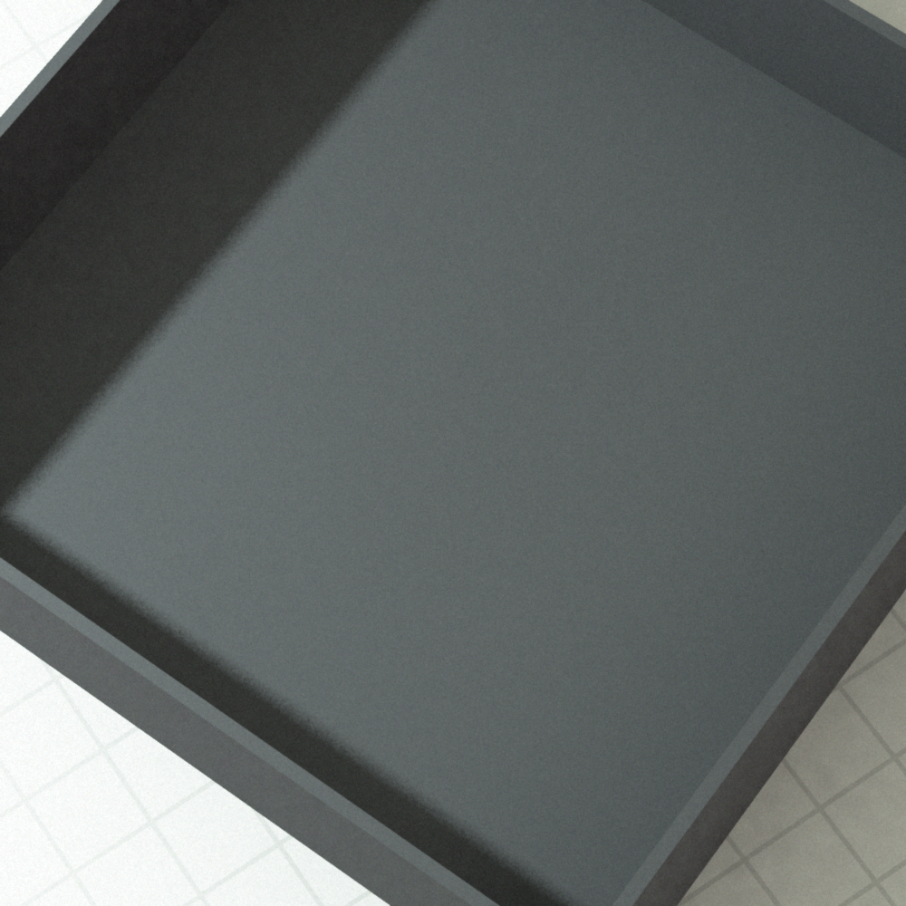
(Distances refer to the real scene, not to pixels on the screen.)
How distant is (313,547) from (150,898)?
0.085m

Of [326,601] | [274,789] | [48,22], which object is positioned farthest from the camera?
[48,22]

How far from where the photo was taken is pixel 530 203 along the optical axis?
0.774 m

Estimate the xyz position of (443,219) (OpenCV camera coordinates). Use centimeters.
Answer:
(-0.2, -5.3, 77.3)

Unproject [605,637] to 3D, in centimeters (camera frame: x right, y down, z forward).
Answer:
(3.3, 4.0, 73.1)

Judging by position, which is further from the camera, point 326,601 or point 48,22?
point 48,22

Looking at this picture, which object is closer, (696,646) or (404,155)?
(696,646)

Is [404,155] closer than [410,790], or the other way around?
[410,790]

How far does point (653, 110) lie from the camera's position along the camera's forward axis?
0.782m

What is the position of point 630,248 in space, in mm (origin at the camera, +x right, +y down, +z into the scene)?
(40, -46, 768)

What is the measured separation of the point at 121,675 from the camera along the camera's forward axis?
0.696 meters

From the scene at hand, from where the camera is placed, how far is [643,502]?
743mm

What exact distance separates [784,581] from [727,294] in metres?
0.070

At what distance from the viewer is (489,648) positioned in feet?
2.398

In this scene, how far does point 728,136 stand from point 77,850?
0.221m

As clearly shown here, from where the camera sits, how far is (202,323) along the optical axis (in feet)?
2.510

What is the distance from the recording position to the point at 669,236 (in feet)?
2.522

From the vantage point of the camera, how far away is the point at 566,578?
0.737 metres

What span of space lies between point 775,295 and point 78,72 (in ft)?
0.538

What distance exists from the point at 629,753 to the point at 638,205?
132 millimetres

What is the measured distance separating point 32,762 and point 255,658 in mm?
53

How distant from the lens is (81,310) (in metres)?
0.768

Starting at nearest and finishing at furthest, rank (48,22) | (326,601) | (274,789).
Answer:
(274,789)
(326,601)
(48,22)
